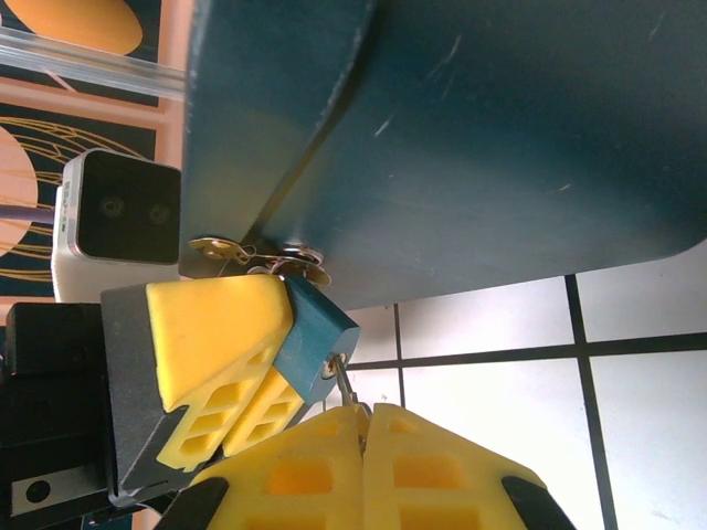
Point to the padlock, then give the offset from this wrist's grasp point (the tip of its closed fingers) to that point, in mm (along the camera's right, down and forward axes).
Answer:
[315, 328], offset (-11, -20, 13)

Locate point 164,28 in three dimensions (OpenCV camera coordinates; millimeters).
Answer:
(-301, -384, 687)

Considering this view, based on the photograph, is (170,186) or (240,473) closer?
(240,473)

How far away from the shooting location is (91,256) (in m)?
0.160

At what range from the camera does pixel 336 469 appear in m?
0.067

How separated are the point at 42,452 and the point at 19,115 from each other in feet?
2.514

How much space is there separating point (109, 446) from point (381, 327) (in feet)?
0.433

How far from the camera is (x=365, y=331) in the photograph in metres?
0.245

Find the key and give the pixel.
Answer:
[348,389]

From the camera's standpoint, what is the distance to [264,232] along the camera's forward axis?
101 mm

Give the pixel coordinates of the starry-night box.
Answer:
(497,144)

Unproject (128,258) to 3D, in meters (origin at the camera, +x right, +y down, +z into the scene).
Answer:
(-0.088, -0.004, 0.170)

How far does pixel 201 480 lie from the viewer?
0.064 metres

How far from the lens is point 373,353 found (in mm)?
234

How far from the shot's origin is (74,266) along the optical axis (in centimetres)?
16.4

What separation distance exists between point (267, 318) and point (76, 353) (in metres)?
0.078

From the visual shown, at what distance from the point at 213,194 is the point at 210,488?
51 mm

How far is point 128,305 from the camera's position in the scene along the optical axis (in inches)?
4.84

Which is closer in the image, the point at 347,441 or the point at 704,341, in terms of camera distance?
the point at 347,441

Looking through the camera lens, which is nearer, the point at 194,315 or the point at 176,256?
the point at 194,315
